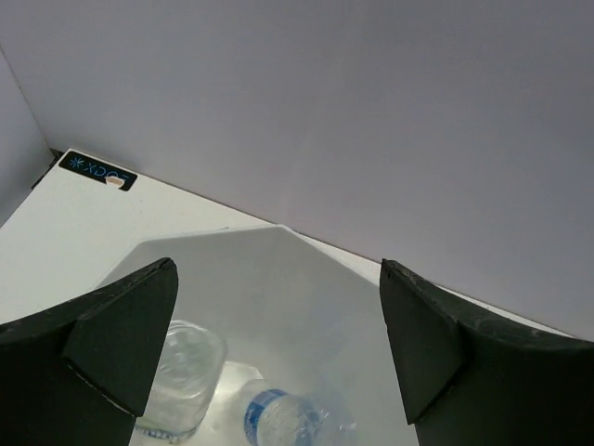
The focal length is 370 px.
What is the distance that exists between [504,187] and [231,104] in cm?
31.0

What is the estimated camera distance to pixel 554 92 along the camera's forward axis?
29.8 cm

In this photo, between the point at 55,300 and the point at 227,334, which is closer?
the point at 227,334

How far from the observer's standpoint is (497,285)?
0.543 meters

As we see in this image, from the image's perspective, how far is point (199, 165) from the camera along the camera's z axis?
0.505 meters

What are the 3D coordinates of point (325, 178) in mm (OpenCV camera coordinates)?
(44, -60, 457)

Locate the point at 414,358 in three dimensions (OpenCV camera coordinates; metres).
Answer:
(0.037, 0.039, 0.107)

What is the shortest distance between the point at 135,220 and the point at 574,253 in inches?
22.76

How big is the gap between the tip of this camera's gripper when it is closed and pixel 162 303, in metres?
0.046

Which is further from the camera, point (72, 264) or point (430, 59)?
point (72, 264)

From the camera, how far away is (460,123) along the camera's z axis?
1.129 feet

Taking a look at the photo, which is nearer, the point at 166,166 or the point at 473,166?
the point at 473,166

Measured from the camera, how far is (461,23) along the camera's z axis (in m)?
0.276

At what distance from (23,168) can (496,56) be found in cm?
61.0

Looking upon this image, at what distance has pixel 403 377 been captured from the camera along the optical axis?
0.118 m

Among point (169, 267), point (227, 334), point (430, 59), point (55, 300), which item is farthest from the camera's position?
point (55, 300)

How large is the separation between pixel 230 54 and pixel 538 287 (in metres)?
0.516

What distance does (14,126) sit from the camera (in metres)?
0.489

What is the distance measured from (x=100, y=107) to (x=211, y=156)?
0.152m

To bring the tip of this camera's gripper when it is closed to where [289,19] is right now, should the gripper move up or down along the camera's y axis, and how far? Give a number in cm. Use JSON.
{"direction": "up", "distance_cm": 19.3}

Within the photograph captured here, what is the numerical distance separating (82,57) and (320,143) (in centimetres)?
28.4

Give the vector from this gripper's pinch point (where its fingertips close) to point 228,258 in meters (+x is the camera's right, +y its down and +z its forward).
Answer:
(-0.036, 0.005, 0.097)

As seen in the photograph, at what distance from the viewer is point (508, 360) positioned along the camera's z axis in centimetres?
6.1

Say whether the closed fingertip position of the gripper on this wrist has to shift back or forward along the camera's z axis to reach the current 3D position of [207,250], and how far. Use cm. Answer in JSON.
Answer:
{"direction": "forward", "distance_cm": 8.3}

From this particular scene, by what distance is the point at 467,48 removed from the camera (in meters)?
0.289

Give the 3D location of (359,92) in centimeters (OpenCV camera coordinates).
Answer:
(6.7, -12.8, 34.7)

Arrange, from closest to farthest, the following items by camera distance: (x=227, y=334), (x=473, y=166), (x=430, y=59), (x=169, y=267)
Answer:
(x=169, y=267) < (x=430, y=59) < (x=227, y=334) < (x=473, y=166)
